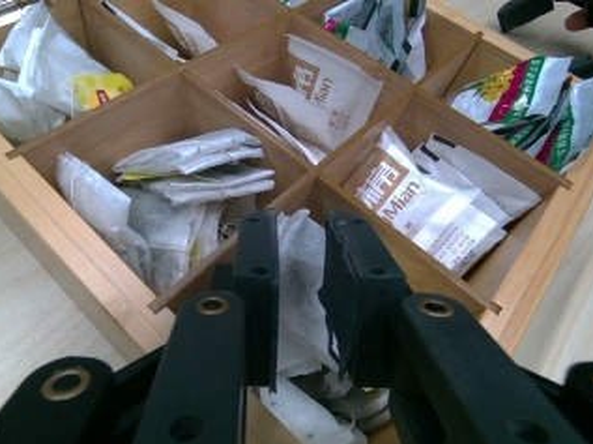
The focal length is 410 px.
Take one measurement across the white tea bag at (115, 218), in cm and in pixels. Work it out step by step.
True size ≈ 4.5 cm
Opposite edges: (58, 158), (150, 254)
Apparent size = √((150 − 58)² + (254 − 158)²) = 133 px
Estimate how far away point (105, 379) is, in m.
0.057
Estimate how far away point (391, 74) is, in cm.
17.4
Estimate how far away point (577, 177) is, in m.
0.157
